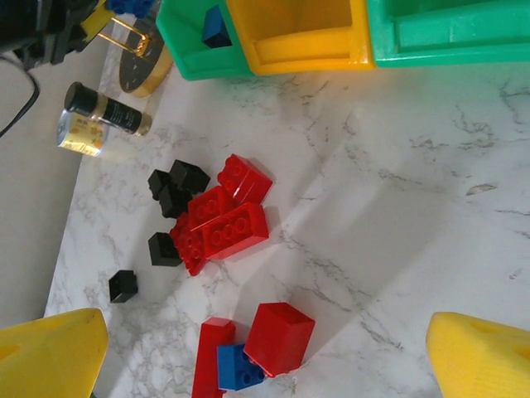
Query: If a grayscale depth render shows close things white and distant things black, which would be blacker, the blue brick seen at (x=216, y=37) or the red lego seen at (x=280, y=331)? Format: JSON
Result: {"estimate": "the blue brick"}
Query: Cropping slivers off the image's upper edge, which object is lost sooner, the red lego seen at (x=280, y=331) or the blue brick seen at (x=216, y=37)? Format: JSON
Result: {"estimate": "the blue brick"}
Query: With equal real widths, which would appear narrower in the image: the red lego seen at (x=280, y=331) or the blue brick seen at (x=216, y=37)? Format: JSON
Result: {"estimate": "the blue brick"}
